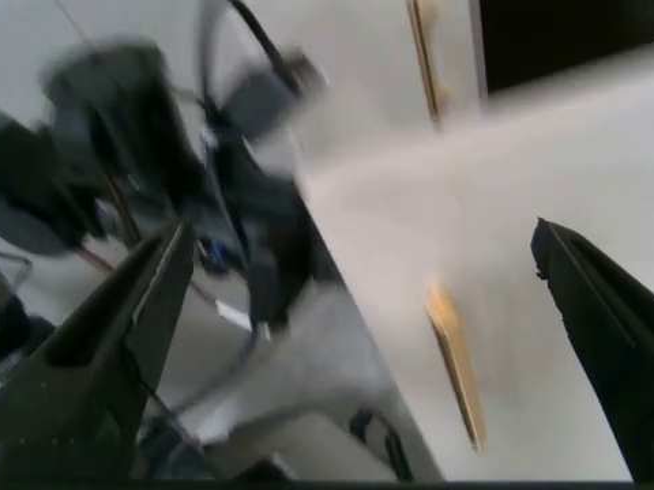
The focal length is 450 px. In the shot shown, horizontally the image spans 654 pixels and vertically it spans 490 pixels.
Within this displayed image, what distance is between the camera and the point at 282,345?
1.07 m

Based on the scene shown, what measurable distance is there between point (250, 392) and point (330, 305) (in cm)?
27.2

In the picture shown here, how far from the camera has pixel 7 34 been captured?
0.52 m

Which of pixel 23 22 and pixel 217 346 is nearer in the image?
pixel 23 22

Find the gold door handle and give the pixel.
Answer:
(453, 368)

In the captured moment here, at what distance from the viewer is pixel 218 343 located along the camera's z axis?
0.94 m

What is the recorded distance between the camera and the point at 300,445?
71.9cm

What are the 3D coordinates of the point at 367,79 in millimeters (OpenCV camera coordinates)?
(47, -194, 521)

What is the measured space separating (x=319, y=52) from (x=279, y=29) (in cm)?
6.8

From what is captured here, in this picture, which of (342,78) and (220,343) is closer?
(342,78)

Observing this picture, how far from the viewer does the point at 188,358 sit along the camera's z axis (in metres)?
0.92

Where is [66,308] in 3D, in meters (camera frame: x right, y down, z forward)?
(-0.415, 0.101, 0.714)

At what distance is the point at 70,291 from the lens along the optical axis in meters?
0.70

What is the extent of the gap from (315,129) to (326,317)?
512 mm

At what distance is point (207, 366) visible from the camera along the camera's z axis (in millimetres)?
949

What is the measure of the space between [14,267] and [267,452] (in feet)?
1.53

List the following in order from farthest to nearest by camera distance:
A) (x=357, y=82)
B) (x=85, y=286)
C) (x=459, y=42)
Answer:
(x=85, y=286)
(x=357, y=82)
(x=459, y=42)

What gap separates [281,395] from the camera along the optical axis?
0.98 metres
